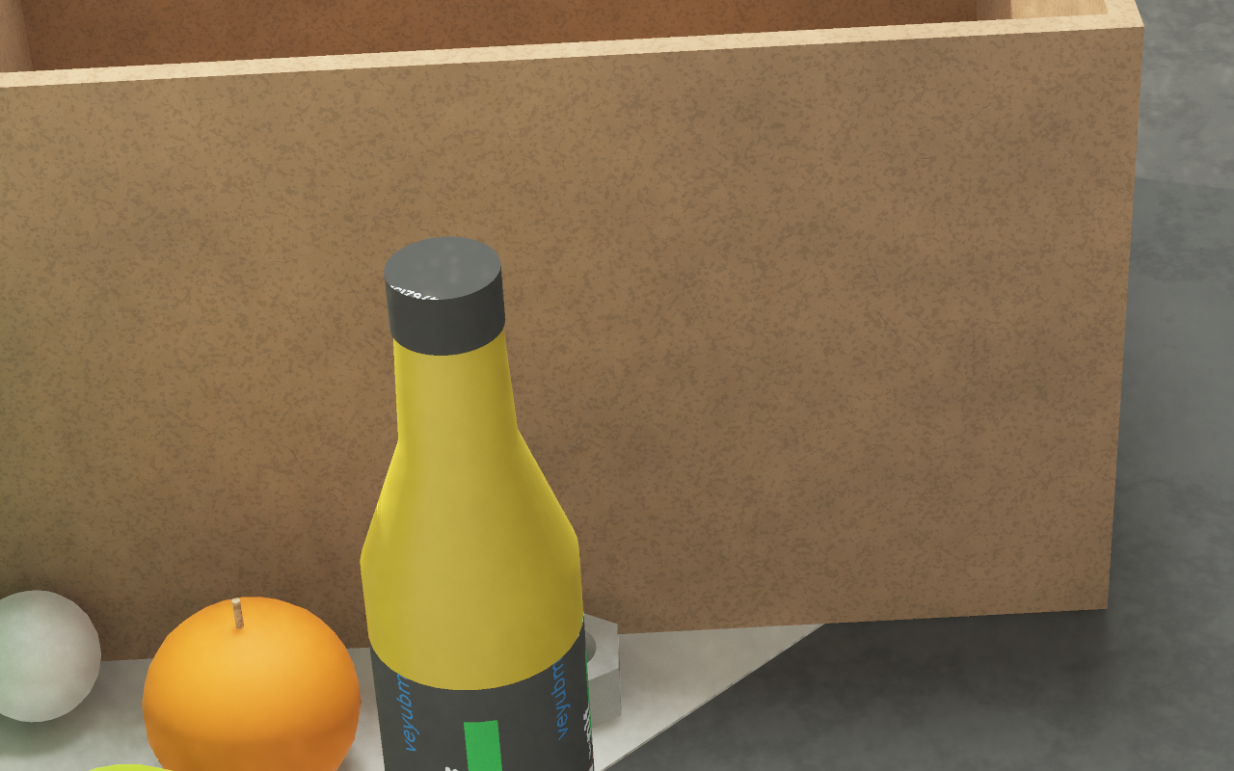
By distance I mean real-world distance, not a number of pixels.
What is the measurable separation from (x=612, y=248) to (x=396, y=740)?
0.17 m

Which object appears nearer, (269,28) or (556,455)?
(556,455)

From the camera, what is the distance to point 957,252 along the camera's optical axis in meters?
0.90

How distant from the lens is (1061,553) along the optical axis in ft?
3.19

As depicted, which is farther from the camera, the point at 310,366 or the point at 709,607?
the point at 709,607

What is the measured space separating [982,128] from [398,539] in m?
0.23

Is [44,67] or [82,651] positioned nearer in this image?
[82,651]

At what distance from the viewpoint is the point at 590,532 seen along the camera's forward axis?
96.1 centimetres

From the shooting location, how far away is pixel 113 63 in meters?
1.19

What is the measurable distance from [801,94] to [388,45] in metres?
0.35

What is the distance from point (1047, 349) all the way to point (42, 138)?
31.7 centimetres

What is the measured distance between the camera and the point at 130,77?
0.86 m

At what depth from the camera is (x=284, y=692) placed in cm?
88.8

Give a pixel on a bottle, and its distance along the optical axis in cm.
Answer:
[469, 544], 77.1 cm

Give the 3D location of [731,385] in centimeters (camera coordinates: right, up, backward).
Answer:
(3.6, 0.0, -93.0)

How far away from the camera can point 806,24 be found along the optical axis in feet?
3.88

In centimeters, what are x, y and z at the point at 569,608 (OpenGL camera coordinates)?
(-1.3, -6.1, -79.6)

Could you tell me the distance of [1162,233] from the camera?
1.18 metres
